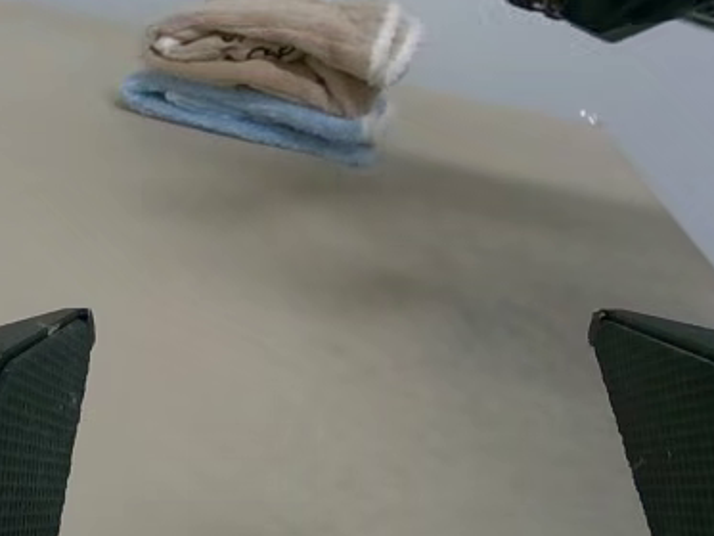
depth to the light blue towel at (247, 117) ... 19.8 inches.
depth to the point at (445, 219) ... 16.8 inches.
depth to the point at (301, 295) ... 12.3 inches.
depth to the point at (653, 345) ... 3.7 inches.
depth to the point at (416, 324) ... 12.3 inches.
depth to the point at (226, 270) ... 12.5 inches.
